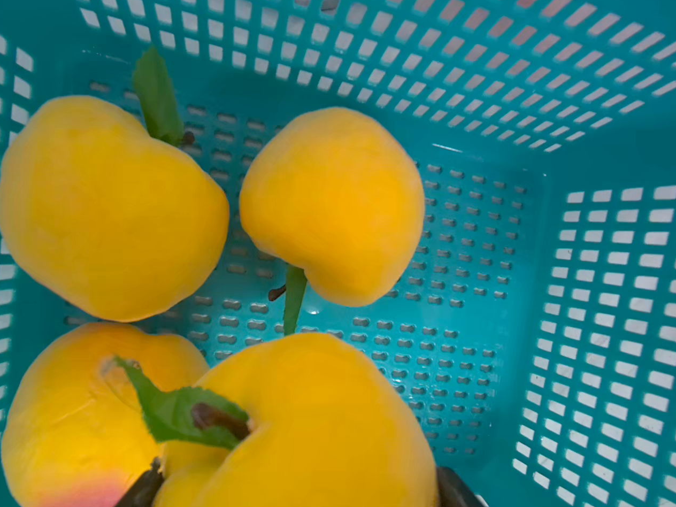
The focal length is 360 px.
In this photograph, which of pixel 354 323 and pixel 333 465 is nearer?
pixel 333 465

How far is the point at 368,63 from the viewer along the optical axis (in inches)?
6.59

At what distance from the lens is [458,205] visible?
0.222 m

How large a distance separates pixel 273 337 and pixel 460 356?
11.7cm

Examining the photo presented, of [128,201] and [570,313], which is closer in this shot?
[128,201]

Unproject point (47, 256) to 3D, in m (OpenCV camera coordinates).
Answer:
(-0.092, 0.001, 0.102)

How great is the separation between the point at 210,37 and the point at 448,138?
0.132m

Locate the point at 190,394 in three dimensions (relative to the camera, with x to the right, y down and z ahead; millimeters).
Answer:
(-33, 30, 75)

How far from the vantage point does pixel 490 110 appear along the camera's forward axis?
0.196 meters

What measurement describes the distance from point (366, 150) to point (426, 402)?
15.9 cm

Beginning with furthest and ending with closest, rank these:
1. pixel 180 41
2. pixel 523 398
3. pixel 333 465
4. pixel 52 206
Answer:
pixel 523 398 → pixel 180 41 → pixel 52 206 → pixel 333 465

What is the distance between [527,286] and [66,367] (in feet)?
0.803

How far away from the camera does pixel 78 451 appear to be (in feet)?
0.335

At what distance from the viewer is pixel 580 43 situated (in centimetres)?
15.5

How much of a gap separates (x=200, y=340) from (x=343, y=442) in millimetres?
132

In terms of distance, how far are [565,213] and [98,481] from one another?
0.863 ft

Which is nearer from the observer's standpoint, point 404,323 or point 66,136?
point 66,136

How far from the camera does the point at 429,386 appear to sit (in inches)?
8.84

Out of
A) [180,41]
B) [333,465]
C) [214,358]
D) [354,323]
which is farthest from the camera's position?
[354,323]

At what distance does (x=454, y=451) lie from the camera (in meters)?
0.234

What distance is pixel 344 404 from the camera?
73 millimetres

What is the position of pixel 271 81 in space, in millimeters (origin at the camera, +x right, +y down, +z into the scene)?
(-32, -77, 175)

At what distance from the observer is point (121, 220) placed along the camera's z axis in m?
0.104
